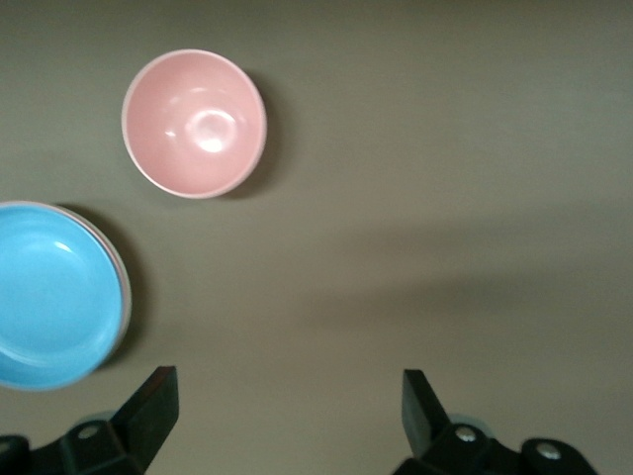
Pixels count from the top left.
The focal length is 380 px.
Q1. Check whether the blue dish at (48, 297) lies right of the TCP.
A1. Nope.

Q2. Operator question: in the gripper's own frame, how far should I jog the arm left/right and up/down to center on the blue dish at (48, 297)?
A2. 29.3 centimeters to the left / 3.7 centimeters down.

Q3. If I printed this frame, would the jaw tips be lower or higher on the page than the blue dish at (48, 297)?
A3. Lower.

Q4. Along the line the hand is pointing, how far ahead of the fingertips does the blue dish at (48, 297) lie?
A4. 26.6 centimeters.

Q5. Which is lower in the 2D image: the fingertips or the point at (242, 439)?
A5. The point at (242, 439).

